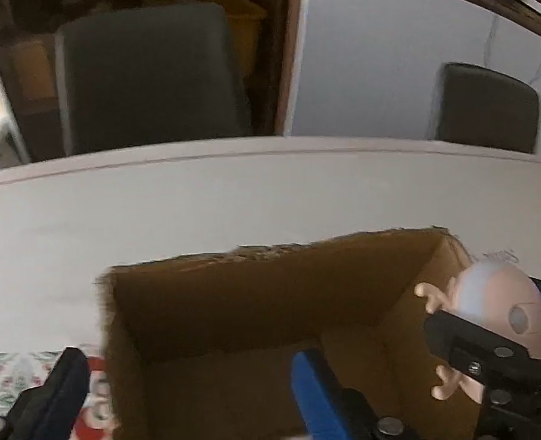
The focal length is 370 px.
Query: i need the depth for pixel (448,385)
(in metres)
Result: It's about 0.139 metres away.
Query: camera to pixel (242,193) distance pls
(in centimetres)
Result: Around 45.5 centimetres.
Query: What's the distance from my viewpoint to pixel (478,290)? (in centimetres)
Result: Its depth is about 14.3 centimetres.
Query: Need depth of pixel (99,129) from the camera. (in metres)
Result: I'd say 0.702 metres.
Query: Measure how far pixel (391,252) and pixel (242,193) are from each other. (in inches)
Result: I'd say 10.0 inches.
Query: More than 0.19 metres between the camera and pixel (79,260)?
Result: yep
